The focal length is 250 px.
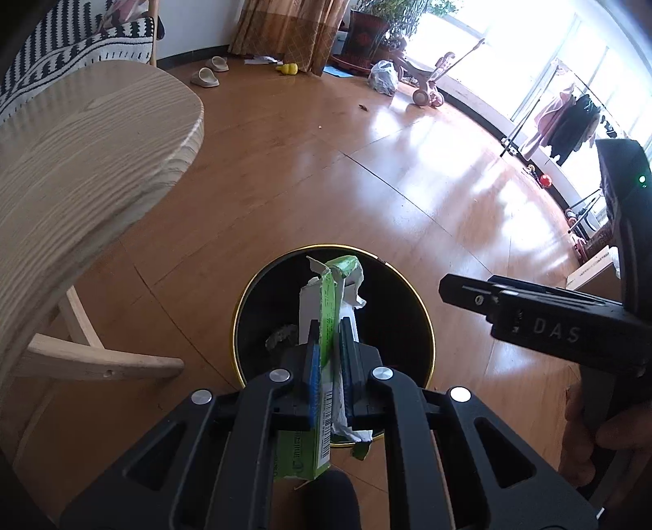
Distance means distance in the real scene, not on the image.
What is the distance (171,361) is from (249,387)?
0.41 m

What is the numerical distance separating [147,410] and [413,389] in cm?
52.0

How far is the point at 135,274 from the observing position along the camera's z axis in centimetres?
45.9

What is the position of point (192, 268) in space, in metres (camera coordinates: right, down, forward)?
(-0.303, 0.007, 0.512)

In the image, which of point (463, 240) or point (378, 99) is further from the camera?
point (378, 99)

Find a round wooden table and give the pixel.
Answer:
(82, 155)

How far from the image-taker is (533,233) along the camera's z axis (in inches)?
45.97

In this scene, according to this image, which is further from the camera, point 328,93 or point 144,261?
point 328,93

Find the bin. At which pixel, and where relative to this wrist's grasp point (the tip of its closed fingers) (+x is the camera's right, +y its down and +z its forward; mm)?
[391, 310], offset (98, 33, 232)

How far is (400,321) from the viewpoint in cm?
35.0

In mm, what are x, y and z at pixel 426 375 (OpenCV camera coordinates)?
(124, 137, 271)

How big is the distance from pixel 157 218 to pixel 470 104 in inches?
122.55

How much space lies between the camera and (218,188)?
2.117 ft

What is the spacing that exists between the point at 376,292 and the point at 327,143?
29.51 inches

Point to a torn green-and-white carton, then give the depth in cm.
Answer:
[326,294], 12.6 cm

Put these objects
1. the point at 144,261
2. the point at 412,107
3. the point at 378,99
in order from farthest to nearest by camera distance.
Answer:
the point at 412,107 > the point at 378,99 > the point at 144,261

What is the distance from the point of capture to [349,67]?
1588 mm

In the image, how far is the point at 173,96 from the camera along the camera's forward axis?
11.9 centimetres

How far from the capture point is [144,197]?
0.08 metres

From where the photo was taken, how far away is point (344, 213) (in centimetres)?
72.4
